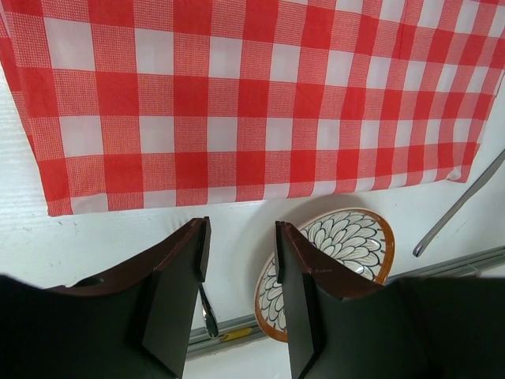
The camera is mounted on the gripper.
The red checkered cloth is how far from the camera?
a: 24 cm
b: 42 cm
a
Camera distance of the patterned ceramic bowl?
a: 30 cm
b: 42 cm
b
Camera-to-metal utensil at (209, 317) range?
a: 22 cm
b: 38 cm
b
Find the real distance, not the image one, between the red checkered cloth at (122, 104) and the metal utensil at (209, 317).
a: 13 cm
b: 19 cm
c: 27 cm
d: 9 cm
c
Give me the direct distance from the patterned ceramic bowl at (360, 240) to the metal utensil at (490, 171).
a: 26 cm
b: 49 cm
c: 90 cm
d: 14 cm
a
